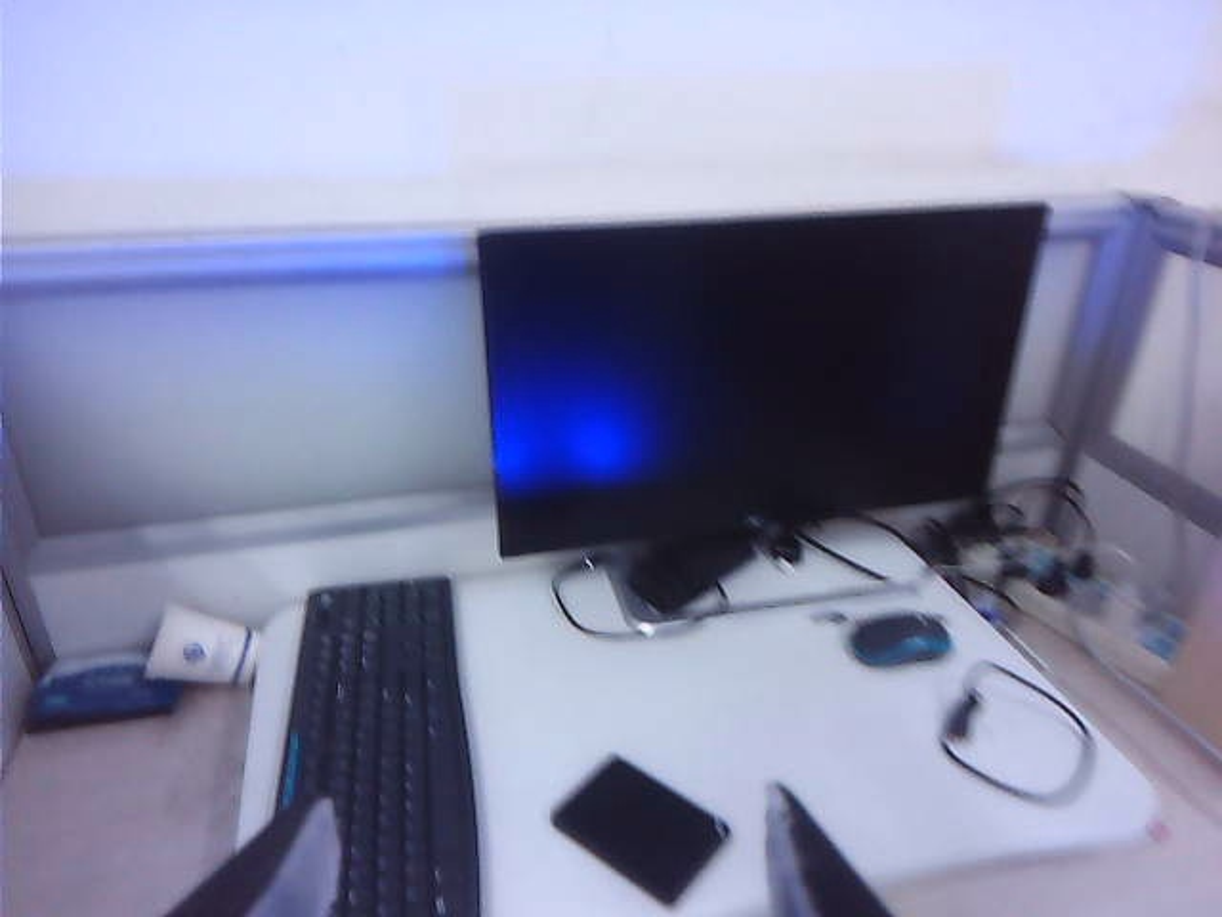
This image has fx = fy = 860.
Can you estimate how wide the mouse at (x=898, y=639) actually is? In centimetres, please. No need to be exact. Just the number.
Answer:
5
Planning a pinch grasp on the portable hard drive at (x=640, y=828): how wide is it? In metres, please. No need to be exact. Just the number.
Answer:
0.08
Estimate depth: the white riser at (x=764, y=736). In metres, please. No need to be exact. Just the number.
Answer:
0.76
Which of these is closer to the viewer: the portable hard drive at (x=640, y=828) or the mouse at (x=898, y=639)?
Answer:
portable hard drive
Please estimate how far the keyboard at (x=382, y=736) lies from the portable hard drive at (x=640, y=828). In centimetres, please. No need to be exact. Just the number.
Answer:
23
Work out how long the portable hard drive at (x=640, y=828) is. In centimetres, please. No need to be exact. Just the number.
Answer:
11
